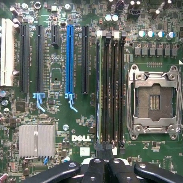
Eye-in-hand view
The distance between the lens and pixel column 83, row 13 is 0.211 m.
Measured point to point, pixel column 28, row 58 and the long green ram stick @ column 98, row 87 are 0.104 m apart.
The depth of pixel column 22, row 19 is 0.211 m.
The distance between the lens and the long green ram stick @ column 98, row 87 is 0.206 m.
